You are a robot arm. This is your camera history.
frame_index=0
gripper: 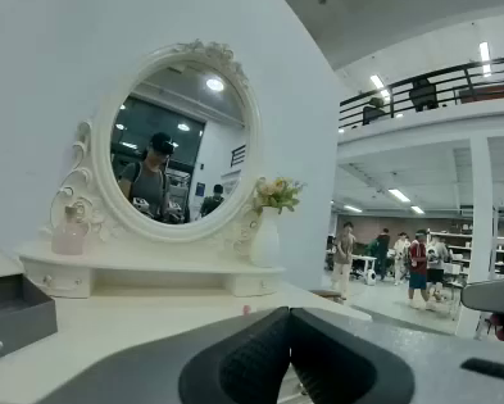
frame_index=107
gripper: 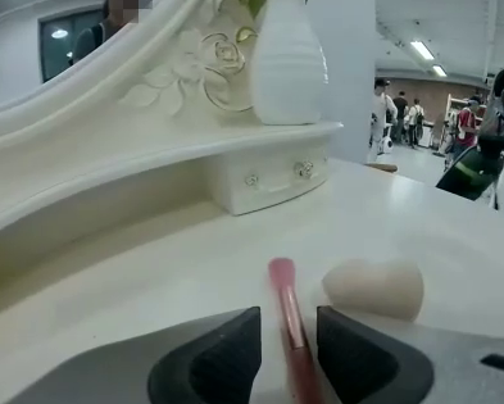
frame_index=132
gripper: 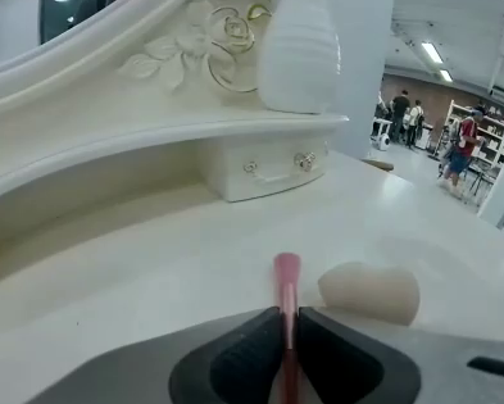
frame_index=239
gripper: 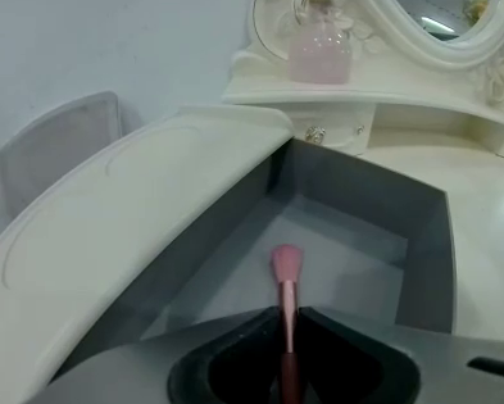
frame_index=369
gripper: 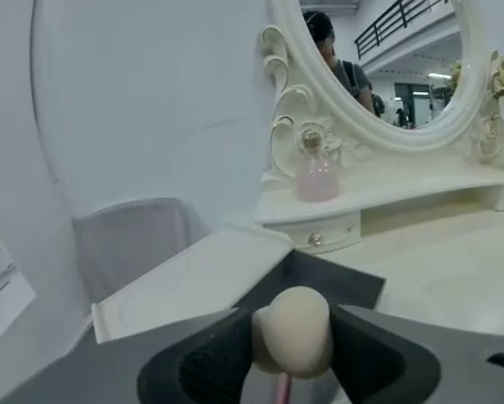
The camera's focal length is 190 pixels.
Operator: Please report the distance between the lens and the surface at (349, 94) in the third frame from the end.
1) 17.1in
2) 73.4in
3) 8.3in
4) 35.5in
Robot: 1) 17.1in
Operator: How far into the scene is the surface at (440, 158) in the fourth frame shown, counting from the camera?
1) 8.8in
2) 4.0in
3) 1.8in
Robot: 1) 8.8in
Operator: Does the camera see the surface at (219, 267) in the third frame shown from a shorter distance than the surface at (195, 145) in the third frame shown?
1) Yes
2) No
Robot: 1) Yes
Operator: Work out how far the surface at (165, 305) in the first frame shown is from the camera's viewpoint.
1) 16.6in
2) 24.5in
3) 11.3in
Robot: 1) 16.6in
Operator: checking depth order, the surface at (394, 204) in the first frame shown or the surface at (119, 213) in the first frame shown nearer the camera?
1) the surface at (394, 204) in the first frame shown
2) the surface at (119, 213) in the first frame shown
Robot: 2) the surface at (119, 213) in the first frame shown
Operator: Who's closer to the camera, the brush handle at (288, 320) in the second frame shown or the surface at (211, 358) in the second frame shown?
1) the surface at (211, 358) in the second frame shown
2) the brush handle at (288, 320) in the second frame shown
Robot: 1) the surface at (211, 358) in the second frame shown
